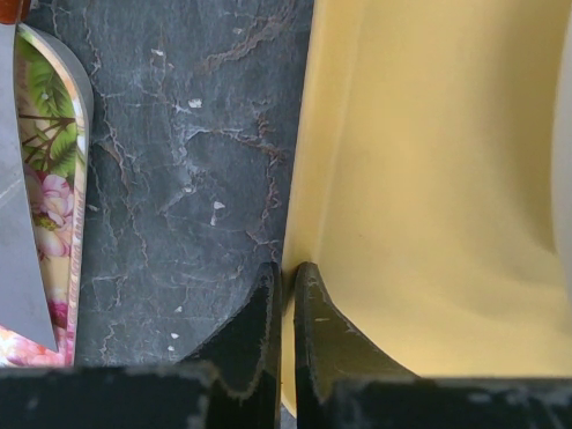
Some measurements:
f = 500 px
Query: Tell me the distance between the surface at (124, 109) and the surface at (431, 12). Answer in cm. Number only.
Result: 8.5
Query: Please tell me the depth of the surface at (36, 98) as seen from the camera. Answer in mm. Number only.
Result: 142
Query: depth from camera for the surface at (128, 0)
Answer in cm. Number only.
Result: 12.5
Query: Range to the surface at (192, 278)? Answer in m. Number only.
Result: 0.167
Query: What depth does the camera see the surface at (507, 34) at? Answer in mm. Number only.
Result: 108
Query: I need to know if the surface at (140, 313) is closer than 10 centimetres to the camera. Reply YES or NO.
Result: NO.
